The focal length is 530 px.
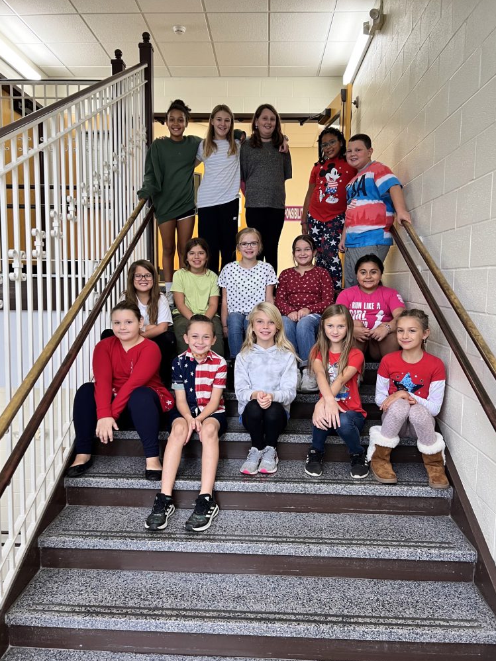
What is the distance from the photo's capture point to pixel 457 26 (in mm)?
2209

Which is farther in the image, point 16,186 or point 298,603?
point 16,186

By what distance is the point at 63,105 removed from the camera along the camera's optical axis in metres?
2.19

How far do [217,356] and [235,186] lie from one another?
4.77 feet

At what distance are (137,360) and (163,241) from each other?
1.34 metres

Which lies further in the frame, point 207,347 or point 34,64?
point 34,64

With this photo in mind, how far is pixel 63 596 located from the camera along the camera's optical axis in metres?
1.82

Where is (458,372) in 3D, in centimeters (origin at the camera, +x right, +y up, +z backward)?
(85, -17, -215)

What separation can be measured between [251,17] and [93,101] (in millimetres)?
2175

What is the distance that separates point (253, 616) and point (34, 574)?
826 millimetres

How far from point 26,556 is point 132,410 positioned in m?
0.66

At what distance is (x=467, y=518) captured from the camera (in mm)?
1982

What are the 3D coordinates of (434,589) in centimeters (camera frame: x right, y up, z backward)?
(65, -91, -186)

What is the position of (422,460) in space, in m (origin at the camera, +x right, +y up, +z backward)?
(0.77, -0.57, -2.33)

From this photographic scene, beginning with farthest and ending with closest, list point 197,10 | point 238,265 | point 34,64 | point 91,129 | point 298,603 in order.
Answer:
point 34,64 > point 197,10 > point 238,265 > point 91,129 > point 298,603

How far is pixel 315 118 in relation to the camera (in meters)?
5.55

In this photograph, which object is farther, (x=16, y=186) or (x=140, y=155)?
(x=140, y=155)

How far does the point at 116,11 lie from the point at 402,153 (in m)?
2.83

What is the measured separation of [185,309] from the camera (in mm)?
3003

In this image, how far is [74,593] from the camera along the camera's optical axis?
72.2 inches

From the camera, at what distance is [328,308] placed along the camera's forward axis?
8.19 feet

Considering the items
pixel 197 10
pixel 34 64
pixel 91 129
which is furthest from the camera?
pixel 34 64

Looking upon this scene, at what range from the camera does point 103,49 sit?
5116mm
